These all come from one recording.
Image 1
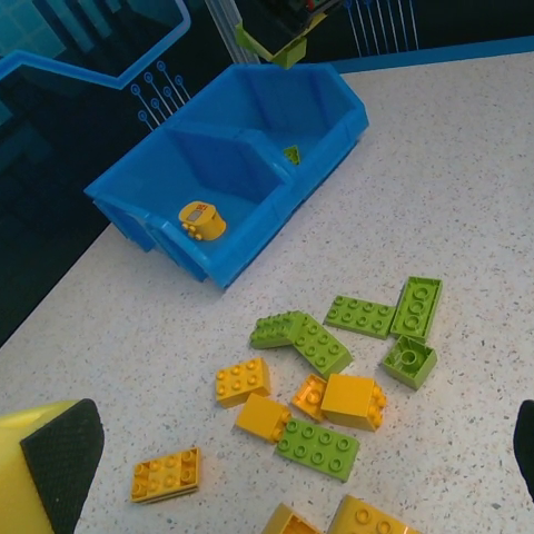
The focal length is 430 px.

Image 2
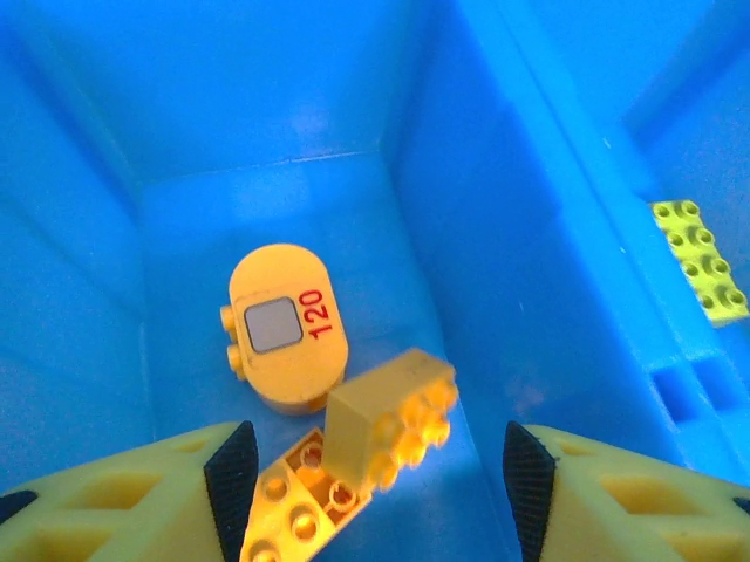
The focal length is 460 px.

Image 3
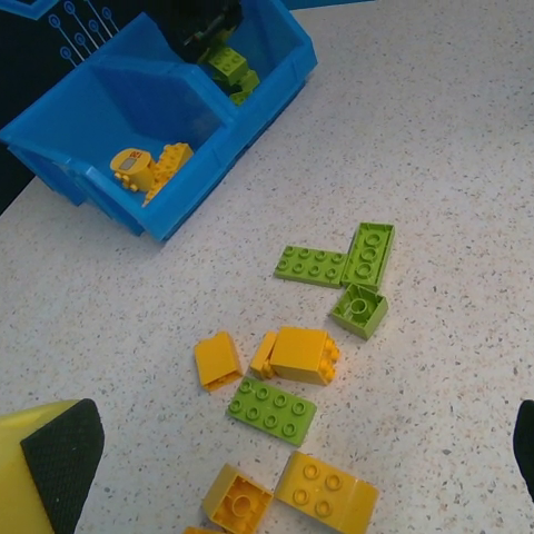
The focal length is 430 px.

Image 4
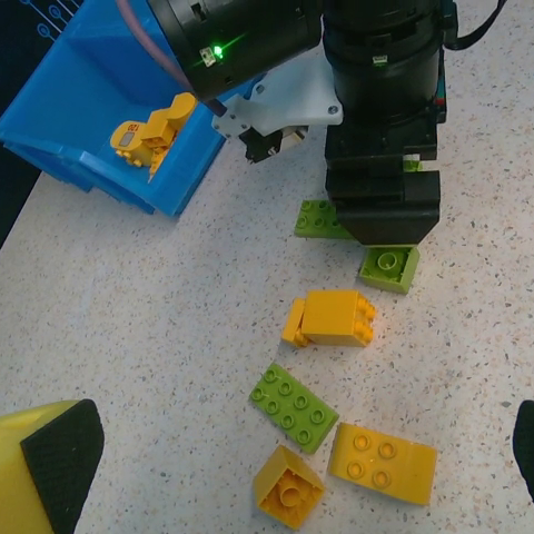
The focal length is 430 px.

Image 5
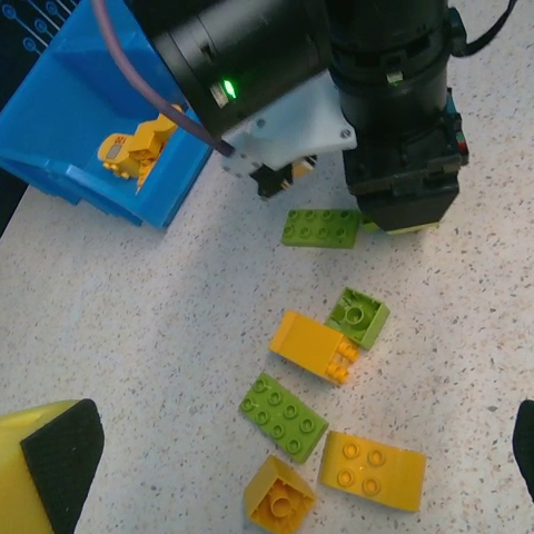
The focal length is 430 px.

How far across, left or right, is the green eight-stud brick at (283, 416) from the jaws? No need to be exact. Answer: left by 17 millimetres
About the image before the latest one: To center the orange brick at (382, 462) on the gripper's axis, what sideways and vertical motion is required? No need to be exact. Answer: right by 44 millimetres; down by 144 millimetres
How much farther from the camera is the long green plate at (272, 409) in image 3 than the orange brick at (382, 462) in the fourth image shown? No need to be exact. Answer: 69 millimetres
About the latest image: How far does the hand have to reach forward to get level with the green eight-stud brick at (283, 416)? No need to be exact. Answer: 154 millimetres
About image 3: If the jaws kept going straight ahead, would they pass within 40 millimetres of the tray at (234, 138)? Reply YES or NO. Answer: NO
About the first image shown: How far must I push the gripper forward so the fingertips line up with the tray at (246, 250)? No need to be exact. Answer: 383 millimetres
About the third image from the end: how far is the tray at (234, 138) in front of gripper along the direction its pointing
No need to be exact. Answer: 421 millimetres
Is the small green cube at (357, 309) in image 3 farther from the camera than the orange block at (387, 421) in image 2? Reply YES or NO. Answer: YES
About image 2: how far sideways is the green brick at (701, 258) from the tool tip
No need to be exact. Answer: right by 153 millimetres
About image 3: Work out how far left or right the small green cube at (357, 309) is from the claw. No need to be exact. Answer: right by 39 millimetres
